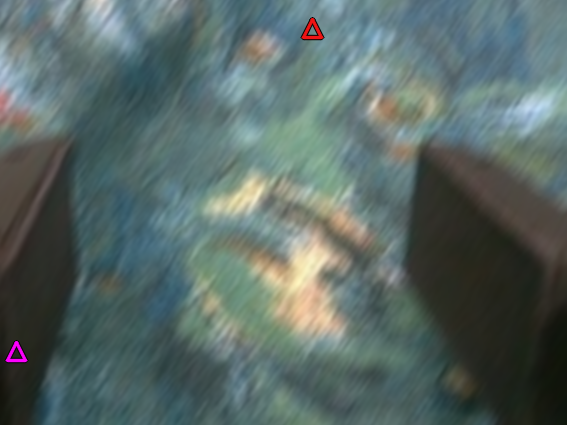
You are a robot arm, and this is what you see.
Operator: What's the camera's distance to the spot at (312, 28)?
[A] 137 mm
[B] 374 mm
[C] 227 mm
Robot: A
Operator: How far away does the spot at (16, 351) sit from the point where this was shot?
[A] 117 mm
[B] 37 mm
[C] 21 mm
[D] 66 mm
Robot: D
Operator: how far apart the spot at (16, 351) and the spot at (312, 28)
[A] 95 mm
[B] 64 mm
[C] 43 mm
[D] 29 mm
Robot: A
